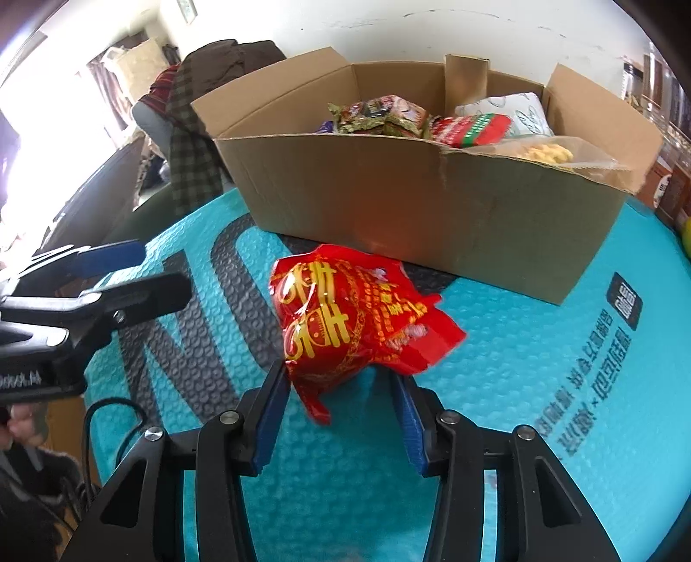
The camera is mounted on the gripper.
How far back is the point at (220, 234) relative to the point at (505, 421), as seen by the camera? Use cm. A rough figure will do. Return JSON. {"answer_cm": 12}
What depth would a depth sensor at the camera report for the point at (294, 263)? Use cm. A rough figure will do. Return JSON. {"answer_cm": 14}
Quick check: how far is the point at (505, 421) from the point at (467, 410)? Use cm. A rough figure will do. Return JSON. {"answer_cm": 2}
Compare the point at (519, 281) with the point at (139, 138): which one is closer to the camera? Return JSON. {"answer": "point at (519, 281)"}
